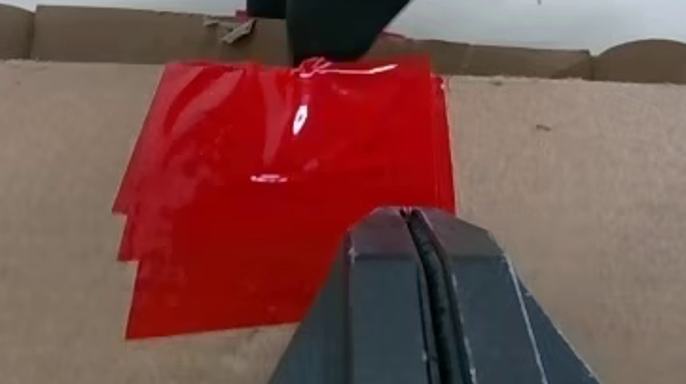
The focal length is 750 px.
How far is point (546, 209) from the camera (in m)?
0.114
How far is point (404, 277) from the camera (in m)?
0.077
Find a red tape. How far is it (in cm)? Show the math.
Position in the image: (260, 161)
Opposite edges: (114, 205), (451, 171)
Size in pixels = √((451 - 114)² + (205 - 171)²) = 339 px
Real size ≈ 5.2 cm
Depth = focal length · real size / size in pixels = 750 · 5.2 / 339 = 11.5 cm
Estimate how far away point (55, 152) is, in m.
0.119
